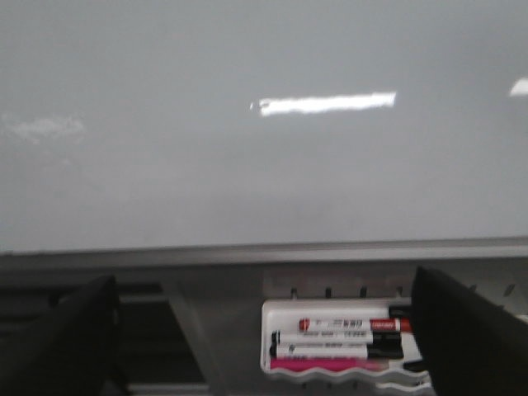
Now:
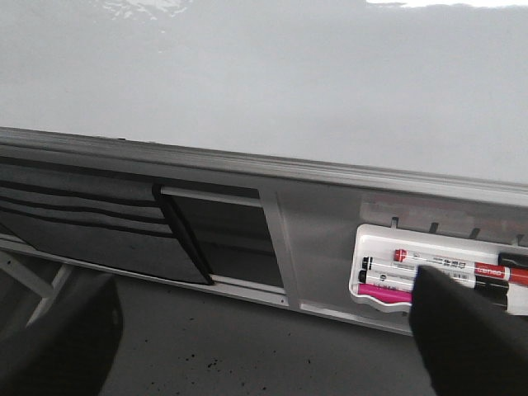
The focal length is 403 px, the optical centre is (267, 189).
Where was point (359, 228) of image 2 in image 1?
[263, 305]
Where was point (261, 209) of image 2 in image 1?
[167, 302]
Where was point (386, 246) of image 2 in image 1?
[291, 318]
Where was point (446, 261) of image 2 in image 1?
[345, 323]
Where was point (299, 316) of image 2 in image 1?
out of view
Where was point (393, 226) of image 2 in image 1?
[294, 298]
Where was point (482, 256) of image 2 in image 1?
[374, 312]
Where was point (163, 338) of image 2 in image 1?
out of view
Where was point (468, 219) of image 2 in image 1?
[356, 280]
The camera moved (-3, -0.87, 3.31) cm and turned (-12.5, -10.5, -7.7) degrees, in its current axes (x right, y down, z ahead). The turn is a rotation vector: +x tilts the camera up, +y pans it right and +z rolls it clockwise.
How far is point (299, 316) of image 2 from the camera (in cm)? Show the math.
In image 1: out of view, so can't triangulate
Depth by eye ≈ 111.8 cm
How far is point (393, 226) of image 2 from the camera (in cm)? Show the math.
In image 1: (294, 298)
Lens distortion: small
Corrected for the turn = (294, 298) rotated by (12.5, 10.5, 7.7) degrees = (359, 217)
Shift in x = 359 − 393 = -34 px
Pixels from centre = 359 − 267 = 92 px
Depth = (focal length × move right − pixels from centre × move ahead) / shift = (403 × (-3) − 92 × 3.31) / (-34) = (-1209 − 304.52) / (-34) = -1513.52 / (-34) = 44.5 cm
